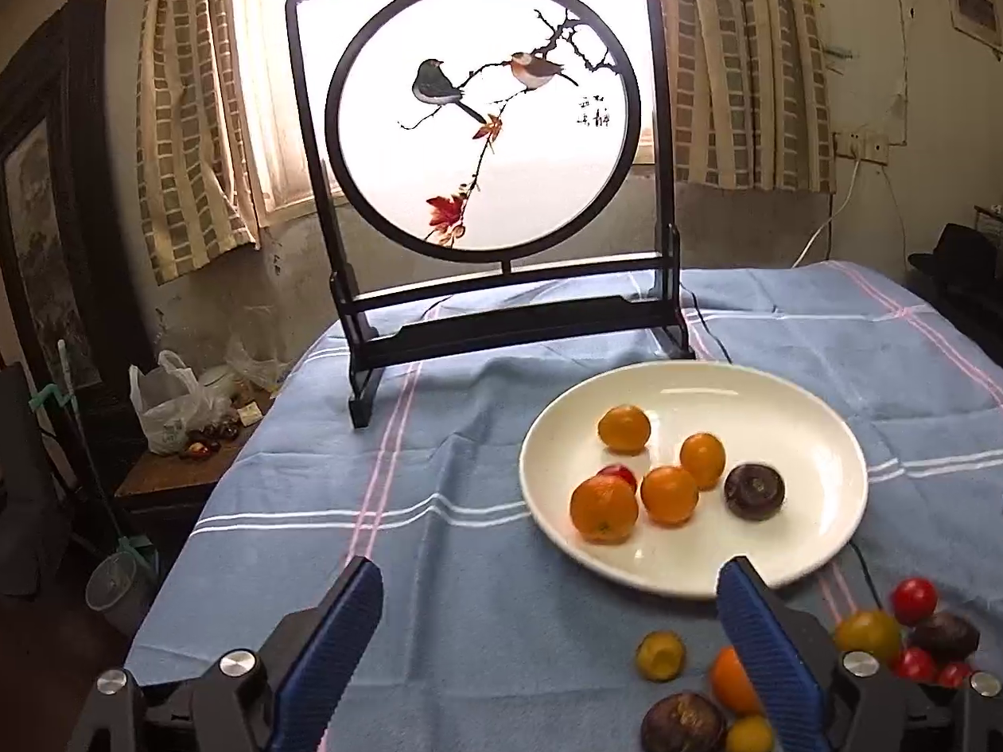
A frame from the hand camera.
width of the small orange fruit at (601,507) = 4 cm
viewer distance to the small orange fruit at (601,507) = 30 cm
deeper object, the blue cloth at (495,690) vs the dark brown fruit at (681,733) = the blue cloth
